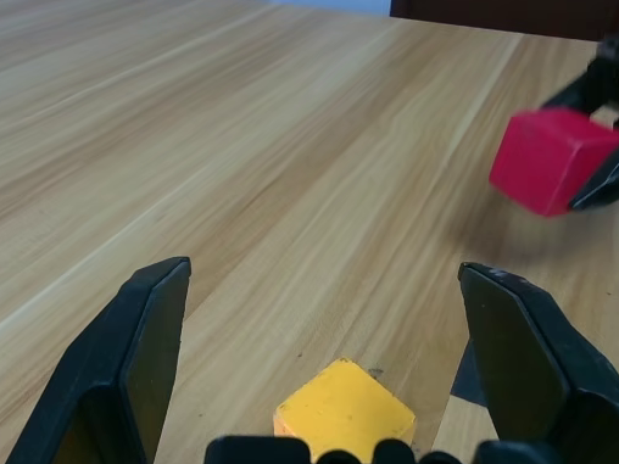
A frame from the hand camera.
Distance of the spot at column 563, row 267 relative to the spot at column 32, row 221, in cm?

Approximately 35.7 centimetres.

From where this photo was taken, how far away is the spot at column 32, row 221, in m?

Approximately 0.340 metres.

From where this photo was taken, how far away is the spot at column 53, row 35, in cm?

Approximately 71.1 centimetres.

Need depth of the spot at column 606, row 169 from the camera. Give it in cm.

Approximately 25.4 centimetres.

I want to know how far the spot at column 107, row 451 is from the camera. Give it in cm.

Approximately 7.9 centimetres.

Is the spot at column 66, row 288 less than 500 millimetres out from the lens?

Yes.

